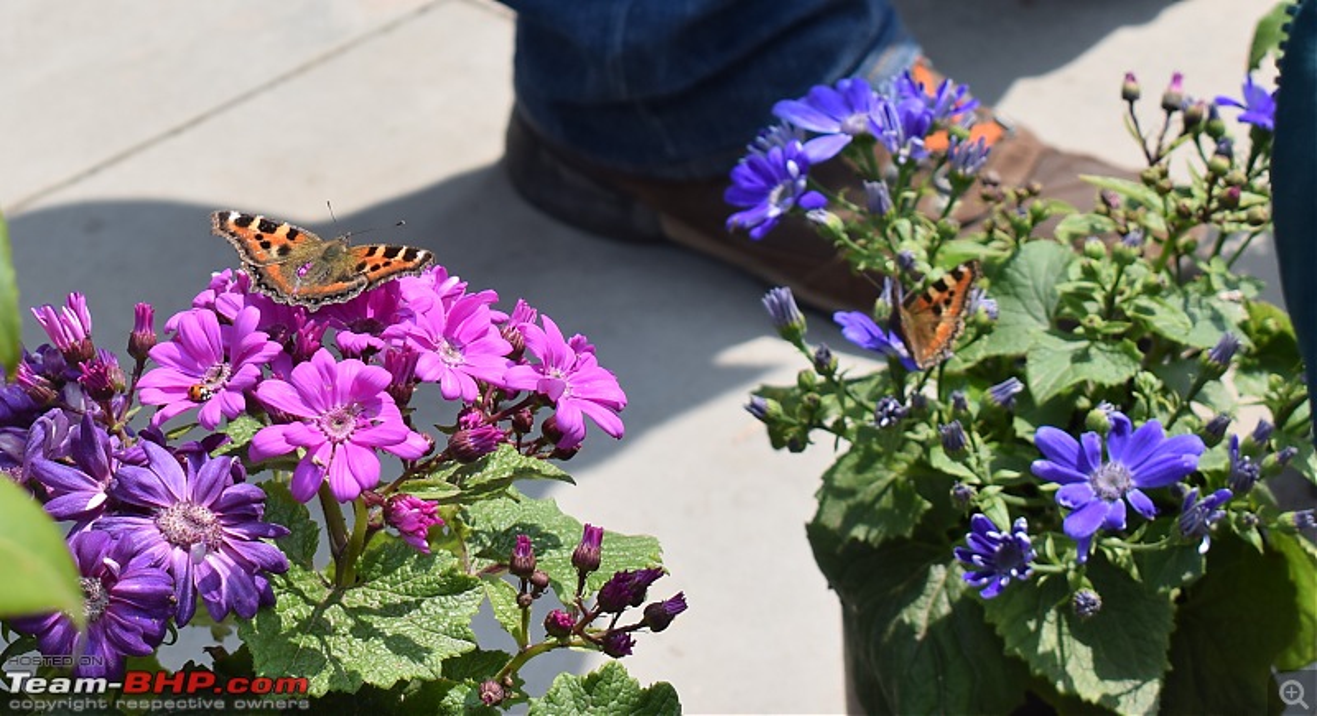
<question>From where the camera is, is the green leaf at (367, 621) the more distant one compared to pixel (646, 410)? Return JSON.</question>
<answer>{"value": false}</answer>
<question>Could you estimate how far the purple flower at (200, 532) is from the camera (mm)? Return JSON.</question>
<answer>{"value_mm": 530}</answer>
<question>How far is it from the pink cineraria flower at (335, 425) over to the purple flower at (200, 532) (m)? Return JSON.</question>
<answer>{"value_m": 0.040}</answer>
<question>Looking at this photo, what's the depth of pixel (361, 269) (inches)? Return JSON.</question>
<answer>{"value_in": 23.6}</answer>
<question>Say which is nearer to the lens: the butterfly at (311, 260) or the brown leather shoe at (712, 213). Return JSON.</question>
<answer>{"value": "butterfly"}</answer>
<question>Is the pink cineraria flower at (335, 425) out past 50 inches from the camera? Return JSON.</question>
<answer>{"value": false}</answer>
